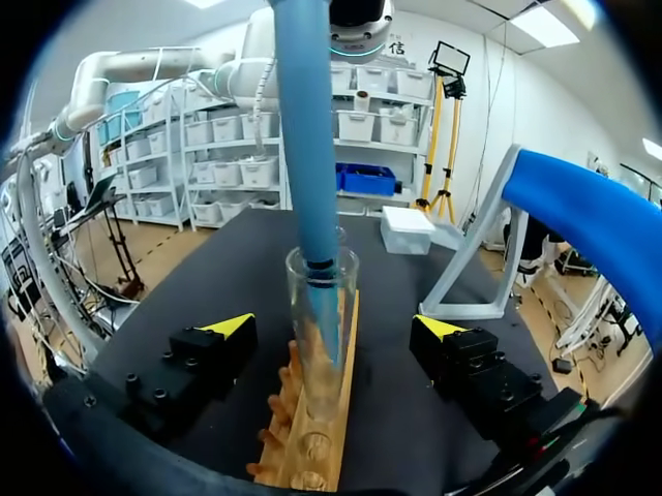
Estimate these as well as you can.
> From the camera, how far is pixel column 399, row 177? Tell me briefly.
From where the picture was taken, pixel column 399, row 177 is about 2.17 meters away.
> From the camera, how far is pixel column 414, row 230? Tell me briefly.
From where the picture was taken, pixel column 414, row 230 is about 0.44 meters away.
> From the camera, how far is pixel column 377, row 202? Tell me briefly.
From where the picture was taken, pixel column 377, row 202 is about 2.15 meters away.
> From the camera, how far is pixel column 179, row 176? Tell me briefly.
From where the picture was taken, pixel column 179, row 176 is about 2.22 meters away.
